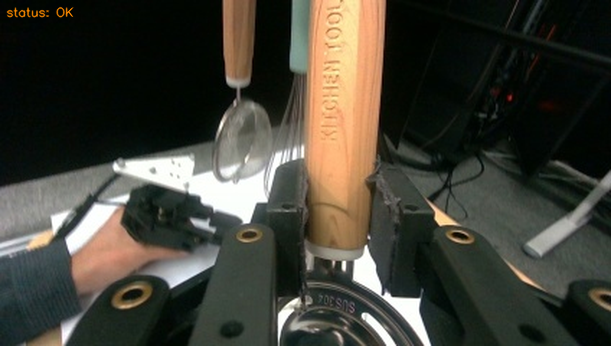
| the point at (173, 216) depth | 354 mm |
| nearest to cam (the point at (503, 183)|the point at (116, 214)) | the point at (116, 214) |
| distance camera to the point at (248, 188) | 536 mm |
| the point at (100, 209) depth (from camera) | 463 mm |
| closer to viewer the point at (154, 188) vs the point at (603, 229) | the point at (154, 188) |
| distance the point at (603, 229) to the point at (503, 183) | 453 mm |
